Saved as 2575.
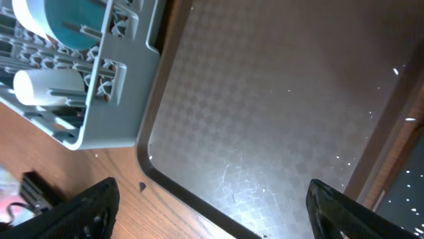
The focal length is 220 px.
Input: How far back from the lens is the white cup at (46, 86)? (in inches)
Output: 14.0 inches
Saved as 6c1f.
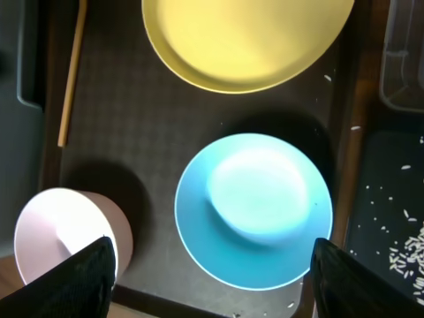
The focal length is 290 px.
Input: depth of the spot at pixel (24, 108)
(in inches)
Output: 11.8 inches
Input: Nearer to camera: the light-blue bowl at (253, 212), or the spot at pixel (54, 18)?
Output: the light-blue bowl at (253, 212)
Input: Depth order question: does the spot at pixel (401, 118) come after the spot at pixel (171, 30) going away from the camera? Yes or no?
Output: no
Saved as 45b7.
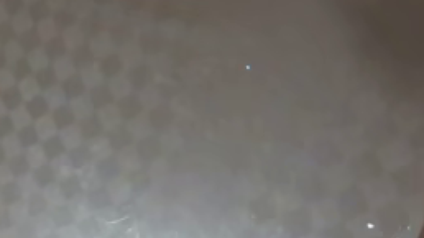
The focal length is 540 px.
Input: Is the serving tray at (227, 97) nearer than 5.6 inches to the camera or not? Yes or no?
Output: no
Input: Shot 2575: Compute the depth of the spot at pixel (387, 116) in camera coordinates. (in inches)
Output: 8.3 inches
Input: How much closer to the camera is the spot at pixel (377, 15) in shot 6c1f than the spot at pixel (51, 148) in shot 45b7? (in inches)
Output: 2.2 inches
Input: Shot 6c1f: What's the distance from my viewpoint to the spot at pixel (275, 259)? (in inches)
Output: 9.7 inches
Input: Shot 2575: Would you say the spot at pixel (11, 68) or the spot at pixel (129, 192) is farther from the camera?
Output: the spot at pixel (11, 68)
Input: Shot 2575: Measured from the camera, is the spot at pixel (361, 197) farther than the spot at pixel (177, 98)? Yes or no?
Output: no
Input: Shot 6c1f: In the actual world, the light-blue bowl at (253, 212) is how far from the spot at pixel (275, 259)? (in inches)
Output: 1.7 inches
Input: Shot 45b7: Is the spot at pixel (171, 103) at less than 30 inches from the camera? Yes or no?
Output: yes
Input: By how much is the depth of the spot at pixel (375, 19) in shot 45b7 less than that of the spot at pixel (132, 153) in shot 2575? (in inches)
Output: 4.7 inches
